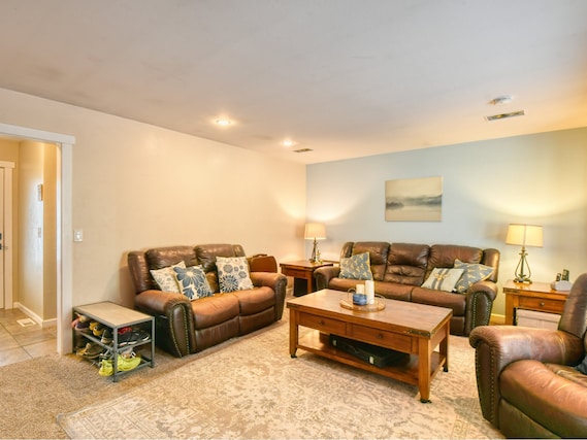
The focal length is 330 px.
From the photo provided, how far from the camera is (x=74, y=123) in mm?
3101

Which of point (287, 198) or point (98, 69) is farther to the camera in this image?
point (287, 198)

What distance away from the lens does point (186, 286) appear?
3421mm

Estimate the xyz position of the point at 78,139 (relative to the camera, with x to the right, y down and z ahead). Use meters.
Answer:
(-2.11, -0.79, 3.13)

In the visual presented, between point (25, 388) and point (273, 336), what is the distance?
2176 millimetres

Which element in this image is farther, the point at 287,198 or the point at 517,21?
the point at 287,198

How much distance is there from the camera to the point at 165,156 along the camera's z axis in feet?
12.8

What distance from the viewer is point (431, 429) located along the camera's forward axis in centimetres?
205

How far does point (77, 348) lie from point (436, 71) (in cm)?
397

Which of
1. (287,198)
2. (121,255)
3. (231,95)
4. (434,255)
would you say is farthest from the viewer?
(287,198)

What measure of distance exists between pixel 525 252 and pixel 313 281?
110 inches

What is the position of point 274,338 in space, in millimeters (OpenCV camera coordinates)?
(-206, 1285, 3534)

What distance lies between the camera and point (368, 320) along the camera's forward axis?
259cm

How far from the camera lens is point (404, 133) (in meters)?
4.08

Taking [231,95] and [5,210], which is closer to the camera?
[231,95]

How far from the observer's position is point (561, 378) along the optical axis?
179 centimetres

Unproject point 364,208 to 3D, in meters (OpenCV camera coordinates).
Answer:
(1.18, -0.19, 5.49)

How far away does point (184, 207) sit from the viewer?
13.5 ft

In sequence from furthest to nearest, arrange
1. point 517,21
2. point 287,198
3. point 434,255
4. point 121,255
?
1. point 287,198
2. point 434,255
3. point 121,255
4. point 517,21

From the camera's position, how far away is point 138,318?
2772mm

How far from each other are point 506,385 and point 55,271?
15.4 ft

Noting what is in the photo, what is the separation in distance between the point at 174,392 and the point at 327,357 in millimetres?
1255

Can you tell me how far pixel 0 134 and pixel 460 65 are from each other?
145 inches
